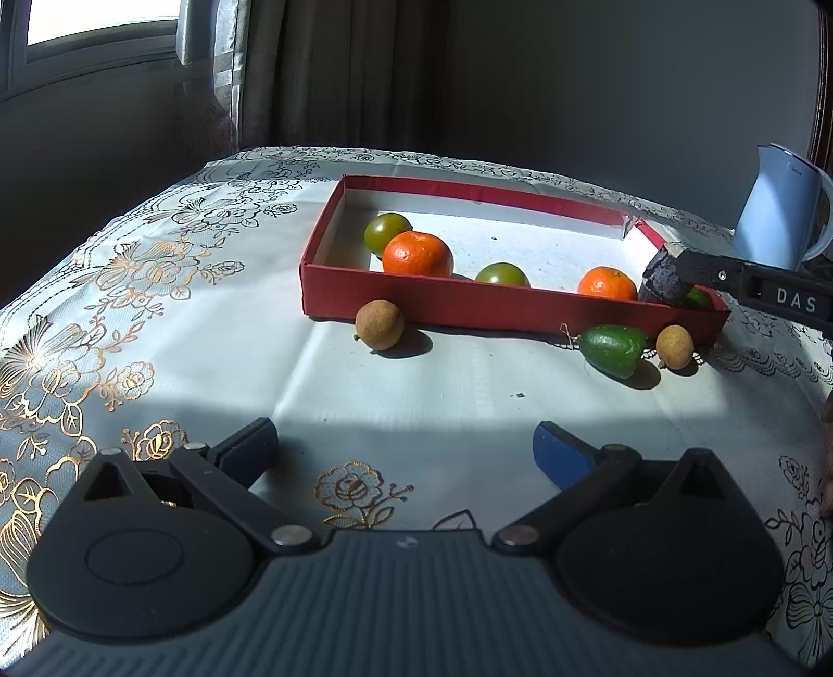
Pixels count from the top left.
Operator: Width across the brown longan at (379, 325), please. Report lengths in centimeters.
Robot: Roughly 2.5cm.
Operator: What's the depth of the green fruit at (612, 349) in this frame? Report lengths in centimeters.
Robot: Maybe 19.3cm.
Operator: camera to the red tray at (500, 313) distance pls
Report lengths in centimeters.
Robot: That's 21.1cm.
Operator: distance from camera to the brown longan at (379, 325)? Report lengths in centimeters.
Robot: 19.0cm or so.
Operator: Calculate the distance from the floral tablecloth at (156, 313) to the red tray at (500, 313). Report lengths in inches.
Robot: That's roughly 8.2in.
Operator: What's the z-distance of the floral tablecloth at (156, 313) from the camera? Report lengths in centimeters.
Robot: Approximately 20.7cm.
